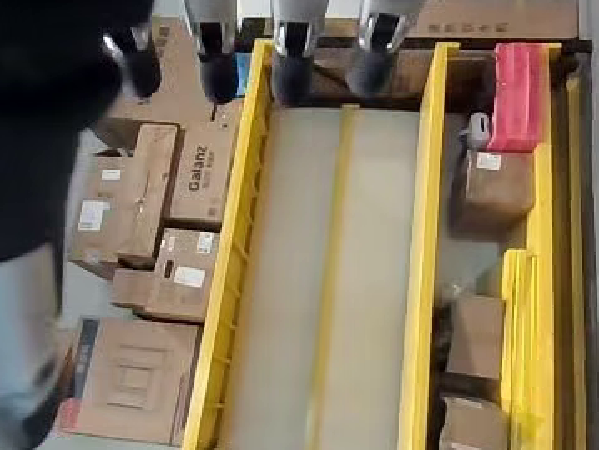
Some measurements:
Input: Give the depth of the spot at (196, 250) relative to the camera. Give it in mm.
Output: Estimated at 1946 millimetres.
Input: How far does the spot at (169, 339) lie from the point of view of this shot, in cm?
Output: About 185.4 centimetres.
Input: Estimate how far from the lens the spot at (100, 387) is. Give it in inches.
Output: It's roughly 70.8 inches from the lens.
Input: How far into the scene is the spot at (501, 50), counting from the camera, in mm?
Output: The camera is 2034 millimetres from the spot at (501, 50).
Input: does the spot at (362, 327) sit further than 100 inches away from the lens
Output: no
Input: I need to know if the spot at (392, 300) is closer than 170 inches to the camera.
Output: yes
